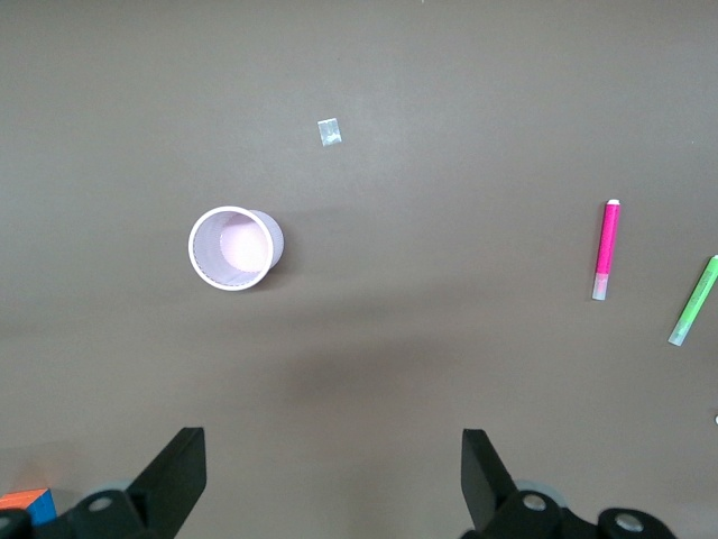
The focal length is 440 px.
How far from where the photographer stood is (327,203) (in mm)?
553

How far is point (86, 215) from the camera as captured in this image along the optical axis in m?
0.55

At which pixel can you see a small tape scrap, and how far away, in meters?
(329, 133), 0.538 meters

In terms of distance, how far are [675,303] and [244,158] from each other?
0.60 m

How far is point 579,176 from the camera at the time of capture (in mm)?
555

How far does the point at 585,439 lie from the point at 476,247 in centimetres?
32.4

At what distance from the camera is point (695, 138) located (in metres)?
0.55

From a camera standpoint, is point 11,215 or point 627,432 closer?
point 11,215

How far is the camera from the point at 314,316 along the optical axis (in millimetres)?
576

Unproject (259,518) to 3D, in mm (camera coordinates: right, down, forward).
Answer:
(-149, 352, 624)

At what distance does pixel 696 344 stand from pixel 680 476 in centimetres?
20.2

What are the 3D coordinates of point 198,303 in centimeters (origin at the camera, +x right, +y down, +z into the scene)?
(-21.6, 3.9, 57.0)

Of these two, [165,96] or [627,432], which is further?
[627,432]

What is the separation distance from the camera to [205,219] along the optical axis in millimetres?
459

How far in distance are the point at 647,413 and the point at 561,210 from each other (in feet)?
1.06

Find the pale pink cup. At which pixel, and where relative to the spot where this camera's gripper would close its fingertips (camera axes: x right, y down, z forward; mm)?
[233, 248], offset (-153, -95, 389)

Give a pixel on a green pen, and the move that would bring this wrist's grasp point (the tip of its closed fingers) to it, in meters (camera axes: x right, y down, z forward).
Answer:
(696, 299), offset (0.460, -0.029, 0.416)

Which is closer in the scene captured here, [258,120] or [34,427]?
[258,120]

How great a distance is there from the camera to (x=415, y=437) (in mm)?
609

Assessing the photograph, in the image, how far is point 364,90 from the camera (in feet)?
1.74
